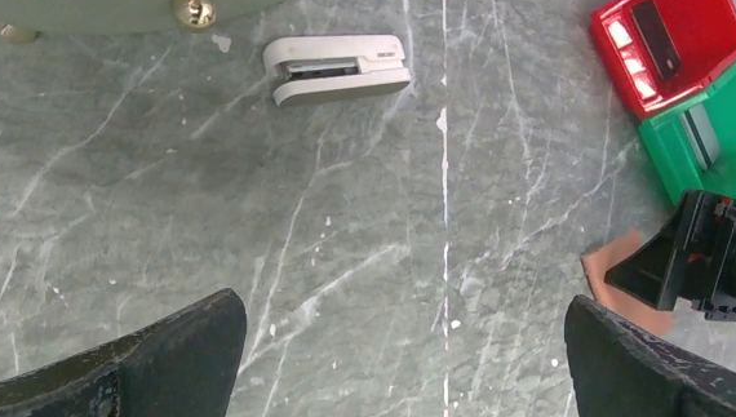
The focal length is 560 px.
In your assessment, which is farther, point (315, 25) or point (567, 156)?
point (567, 156)

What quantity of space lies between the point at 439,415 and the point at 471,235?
14.3 cm

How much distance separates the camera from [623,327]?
0.107 metres

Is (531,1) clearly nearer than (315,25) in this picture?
No

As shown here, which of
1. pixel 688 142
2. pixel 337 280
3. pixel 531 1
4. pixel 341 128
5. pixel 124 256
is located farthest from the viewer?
pixel 688 142

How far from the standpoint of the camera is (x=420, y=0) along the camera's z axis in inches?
18.56

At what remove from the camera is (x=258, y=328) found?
0.356 metres

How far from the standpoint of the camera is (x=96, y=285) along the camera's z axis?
1.047 feet

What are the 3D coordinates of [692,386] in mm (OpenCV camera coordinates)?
(49, 27, 78)

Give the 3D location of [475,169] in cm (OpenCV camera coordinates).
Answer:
(9.2, -3.3, 46.5)

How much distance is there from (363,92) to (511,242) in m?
0.179

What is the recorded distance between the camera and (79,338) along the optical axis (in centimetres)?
31.0

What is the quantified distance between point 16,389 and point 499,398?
15.76 inches

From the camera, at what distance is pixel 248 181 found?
14.62 inches

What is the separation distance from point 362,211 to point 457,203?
0.289 ft

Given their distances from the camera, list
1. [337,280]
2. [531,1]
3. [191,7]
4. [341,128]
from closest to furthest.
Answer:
[191,7] < [337,280] < [341,128] < [531,1]

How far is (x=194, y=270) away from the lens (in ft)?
1.131

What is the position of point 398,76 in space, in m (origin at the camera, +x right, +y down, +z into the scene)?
(0.023, -0.096, 0.410)

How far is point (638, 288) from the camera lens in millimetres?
461

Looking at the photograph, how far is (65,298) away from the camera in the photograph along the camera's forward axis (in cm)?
31.1

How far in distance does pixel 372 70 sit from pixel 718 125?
1.638ft

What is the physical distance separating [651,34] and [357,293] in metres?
0.492
